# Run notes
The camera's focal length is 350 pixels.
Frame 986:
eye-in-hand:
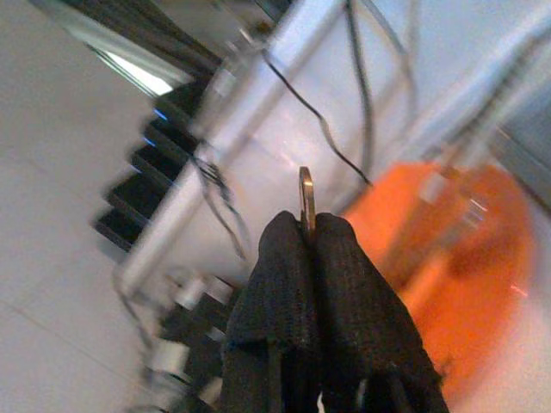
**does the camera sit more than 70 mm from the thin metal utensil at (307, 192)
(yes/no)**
Yes

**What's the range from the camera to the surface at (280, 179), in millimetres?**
About 500 mm from the camera.

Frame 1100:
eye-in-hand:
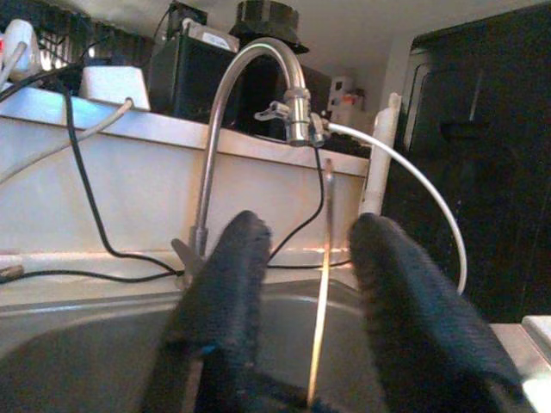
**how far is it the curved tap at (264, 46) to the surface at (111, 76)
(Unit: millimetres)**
Approximately 188 mm.

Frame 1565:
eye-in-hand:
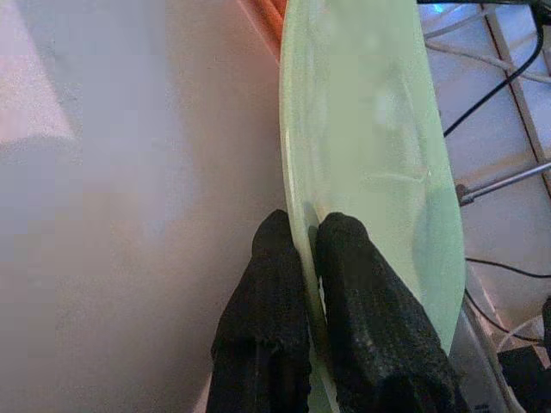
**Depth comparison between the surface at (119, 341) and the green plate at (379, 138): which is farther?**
The green plate at (379, 138) sits farther back.

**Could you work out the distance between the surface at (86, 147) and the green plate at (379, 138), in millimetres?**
That's roughly 135 mm.

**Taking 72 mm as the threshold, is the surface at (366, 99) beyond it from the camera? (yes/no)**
Yes

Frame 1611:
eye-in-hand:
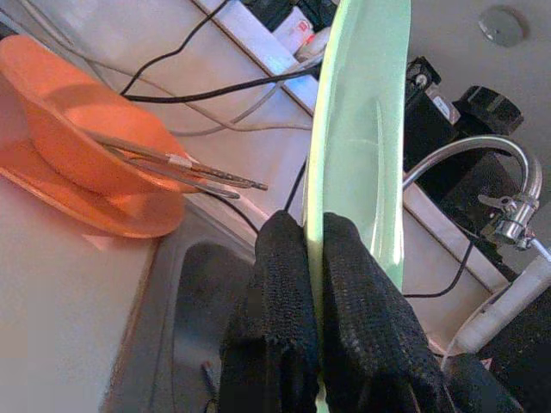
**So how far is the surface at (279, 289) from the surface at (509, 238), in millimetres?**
Somewhere around 378 mm.

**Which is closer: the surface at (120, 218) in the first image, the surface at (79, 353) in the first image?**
It's the surface at (79, 353) in the first image.

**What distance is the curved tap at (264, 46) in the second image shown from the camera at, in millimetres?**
I'd estimate 390 mm.

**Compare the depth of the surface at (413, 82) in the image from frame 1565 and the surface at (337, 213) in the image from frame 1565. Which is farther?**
The surface at (413, 82) in the image from frame 1565 is further away.

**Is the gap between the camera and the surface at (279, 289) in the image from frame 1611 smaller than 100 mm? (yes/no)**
Yes

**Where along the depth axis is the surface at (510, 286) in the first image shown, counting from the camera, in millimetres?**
Around 214 mm.

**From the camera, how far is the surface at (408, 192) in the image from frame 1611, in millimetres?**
It's about 576 mm away.

